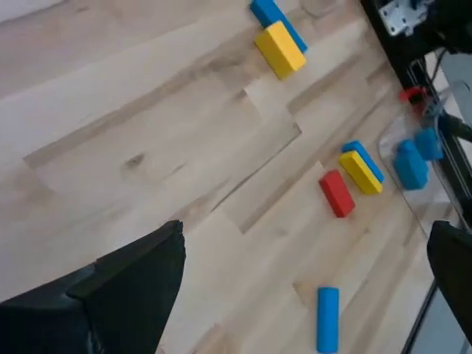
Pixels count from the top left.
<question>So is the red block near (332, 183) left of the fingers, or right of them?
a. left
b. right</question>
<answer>b. right</answer>
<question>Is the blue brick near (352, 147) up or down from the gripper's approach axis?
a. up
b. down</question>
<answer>b. down</answer>
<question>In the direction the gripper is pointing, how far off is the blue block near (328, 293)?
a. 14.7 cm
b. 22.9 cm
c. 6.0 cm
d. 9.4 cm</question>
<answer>b. 22.9 cm</answer>
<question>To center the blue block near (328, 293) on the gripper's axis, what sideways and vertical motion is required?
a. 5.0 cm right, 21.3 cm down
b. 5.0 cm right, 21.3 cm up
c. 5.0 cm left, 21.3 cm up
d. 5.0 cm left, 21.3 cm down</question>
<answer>a. 5.0 cm right, 21.3 cm down</answer>
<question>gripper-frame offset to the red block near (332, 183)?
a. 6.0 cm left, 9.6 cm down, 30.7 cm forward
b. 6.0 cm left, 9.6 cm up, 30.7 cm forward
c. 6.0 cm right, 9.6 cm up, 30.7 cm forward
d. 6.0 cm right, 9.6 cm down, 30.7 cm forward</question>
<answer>d. 6.0 cm right, 9.6 cm down, 30.7 cm forward</answer>
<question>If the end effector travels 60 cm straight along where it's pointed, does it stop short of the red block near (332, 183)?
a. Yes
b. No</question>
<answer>b. No</answer>
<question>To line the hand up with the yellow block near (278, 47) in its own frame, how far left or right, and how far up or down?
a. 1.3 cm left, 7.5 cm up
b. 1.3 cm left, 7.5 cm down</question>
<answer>a. 1.3 cm left, 7.5 cm up</answer>
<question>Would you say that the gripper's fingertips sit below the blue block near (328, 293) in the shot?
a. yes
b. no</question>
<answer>b. no</answer>
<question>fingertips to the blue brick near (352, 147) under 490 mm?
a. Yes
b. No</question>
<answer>a. Yes</answer>
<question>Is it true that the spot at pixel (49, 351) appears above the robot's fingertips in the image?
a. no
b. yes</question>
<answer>a. no</answer>
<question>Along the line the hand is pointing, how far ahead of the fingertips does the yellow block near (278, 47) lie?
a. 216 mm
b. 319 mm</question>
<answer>b. 319 mm</answer>
